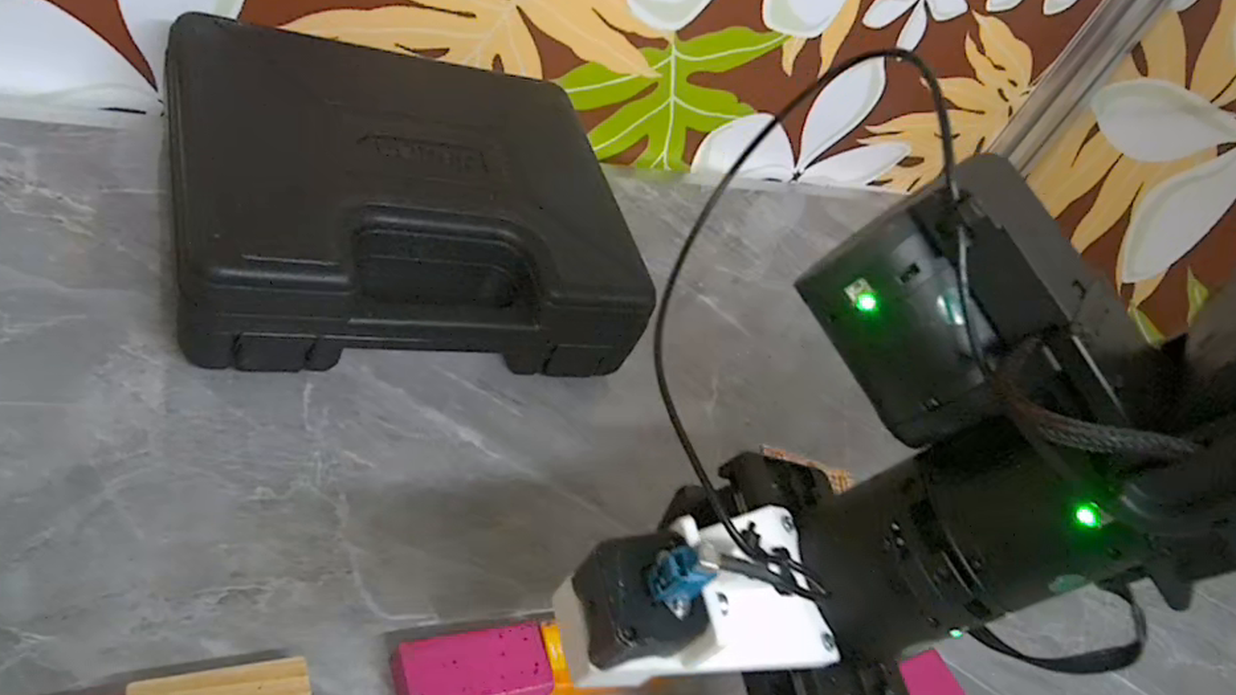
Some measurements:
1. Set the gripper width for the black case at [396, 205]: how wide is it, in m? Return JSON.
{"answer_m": 0.227}
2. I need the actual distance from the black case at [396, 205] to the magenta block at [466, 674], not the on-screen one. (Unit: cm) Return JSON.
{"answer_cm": 20.7}
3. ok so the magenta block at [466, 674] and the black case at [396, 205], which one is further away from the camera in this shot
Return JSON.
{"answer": "black case"}
